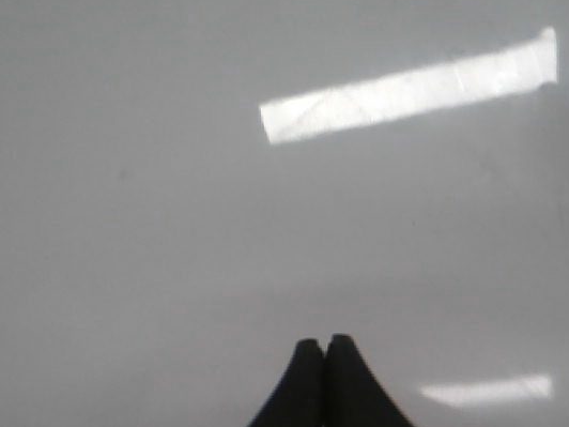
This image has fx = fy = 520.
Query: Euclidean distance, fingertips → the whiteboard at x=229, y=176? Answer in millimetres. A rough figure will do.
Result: 168 mm
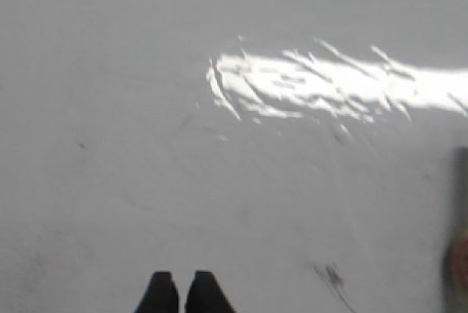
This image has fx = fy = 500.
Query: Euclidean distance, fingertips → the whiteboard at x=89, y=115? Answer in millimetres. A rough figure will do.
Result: 167 mm
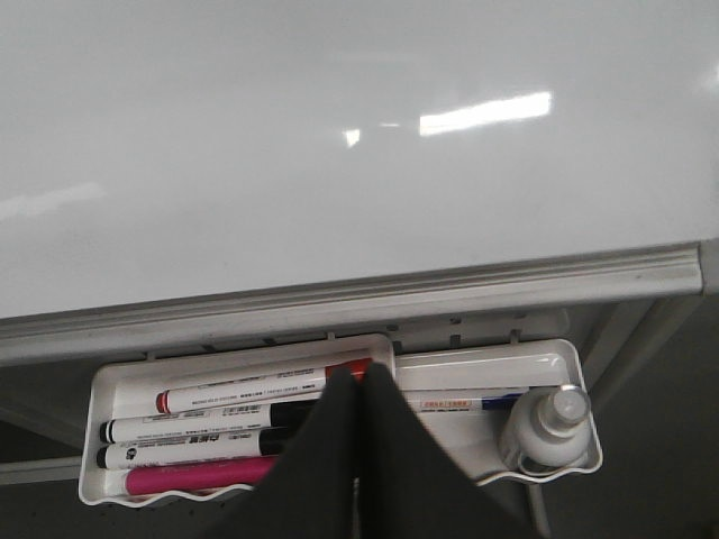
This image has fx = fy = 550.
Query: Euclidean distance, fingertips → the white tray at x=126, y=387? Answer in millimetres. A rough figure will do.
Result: 306 mm
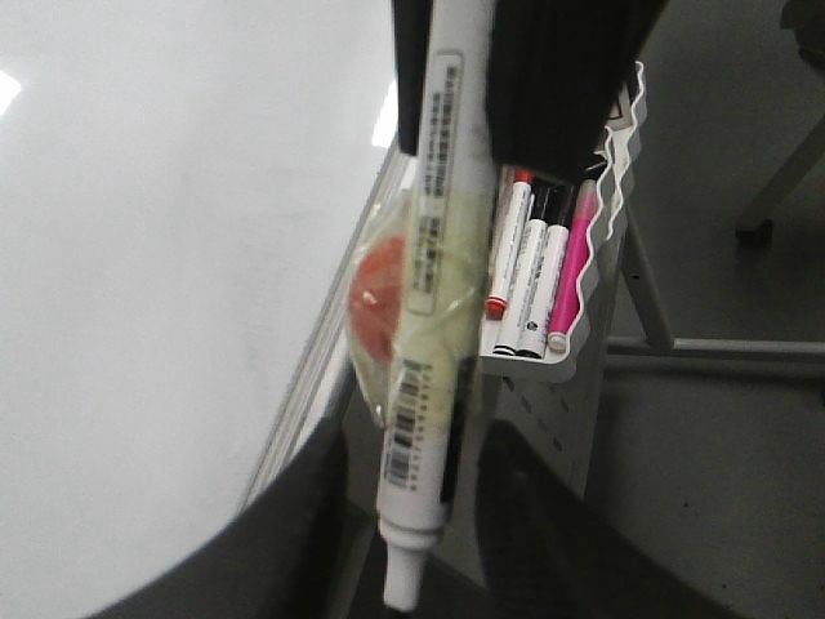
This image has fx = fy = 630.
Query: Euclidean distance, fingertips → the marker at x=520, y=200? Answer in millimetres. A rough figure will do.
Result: 376 mm
